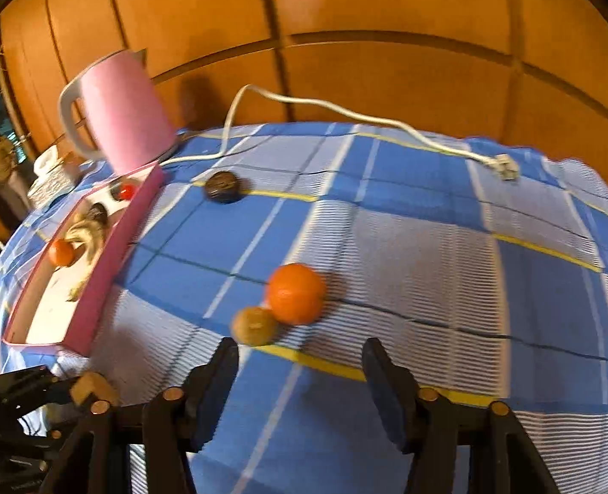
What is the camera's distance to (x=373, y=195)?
0.828 ft

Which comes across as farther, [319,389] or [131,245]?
[131,245]

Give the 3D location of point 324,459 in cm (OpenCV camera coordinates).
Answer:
(1.1, 10.9, 10.3)

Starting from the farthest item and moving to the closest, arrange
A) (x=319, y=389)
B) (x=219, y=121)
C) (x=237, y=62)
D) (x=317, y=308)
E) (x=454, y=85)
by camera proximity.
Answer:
(x=219, y=121) > (x=237, y=62) > (x=454, y=85) > (x=317, y=308) > (x=319, y=389)

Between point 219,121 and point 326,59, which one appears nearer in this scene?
point 326,59

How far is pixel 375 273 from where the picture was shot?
0.188 metres

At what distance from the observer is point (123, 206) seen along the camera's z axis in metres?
0.321

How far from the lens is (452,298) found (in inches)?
6.43

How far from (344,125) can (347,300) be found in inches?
12.14

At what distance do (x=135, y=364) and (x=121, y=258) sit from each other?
0.431ft

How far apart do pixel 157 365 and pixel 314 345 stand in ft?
0.366

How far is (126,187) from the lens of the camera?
0.313 metres

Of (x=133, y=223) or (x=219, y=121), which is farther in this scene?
(x=219, y=121)

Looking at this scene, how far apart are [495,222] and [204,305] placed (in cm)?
27.5

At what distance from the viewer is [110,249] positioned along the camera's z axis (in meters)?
0.214

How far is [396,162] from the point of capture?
29.3cm

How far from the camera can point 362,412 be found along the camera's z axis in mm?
120

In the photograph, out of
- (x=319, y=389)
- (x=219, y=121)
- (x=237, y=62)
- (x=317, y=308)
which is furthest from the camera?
(x=219, y=121)

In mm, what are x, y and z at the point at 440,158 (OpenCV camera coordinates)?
(179, -120, 299)

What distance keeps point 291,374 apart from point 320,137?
1.070 feet

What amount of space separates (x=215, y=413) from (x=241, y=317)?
7.6cm

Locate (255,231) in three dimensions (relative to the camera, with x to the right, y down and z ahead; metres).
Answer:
(-0.044, -0.014, 0.237)

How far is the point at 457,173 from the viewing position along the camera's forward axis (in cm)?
27.2
